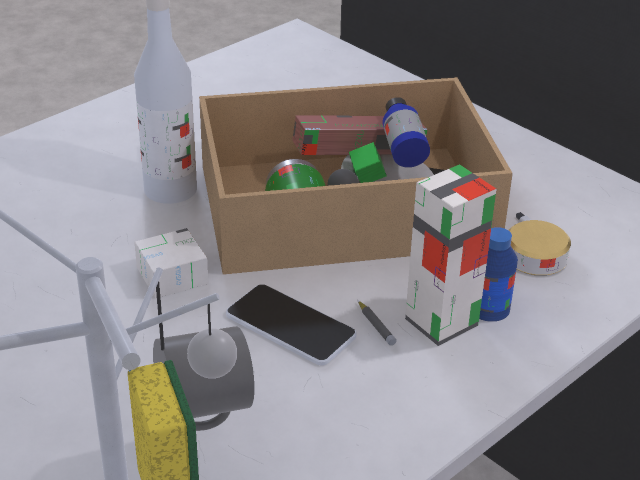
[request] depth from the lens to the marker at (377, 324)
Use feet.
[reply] That's 4.6 ft.
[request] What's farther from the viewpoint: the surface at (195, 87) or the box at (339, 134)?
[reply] Probably the surface at (195, 87).
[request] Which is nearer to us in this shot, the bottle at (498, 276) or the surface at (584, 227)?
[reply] It looks like the bottle at (498, 276) is nearer.
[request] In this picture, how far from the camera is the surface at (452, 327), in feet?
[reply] That's 4.5 ft.
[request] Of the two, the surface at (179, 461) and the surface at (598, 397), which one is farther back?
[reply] The surface at (598, 397), by depth.
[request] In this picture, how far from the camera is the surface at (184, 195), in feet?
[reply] The camera is 5.3 ft from the surface at (184, 195).
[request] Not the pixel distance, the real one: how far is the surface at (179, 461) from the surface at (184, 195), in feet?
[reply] Around 2.9 ft, point to point.
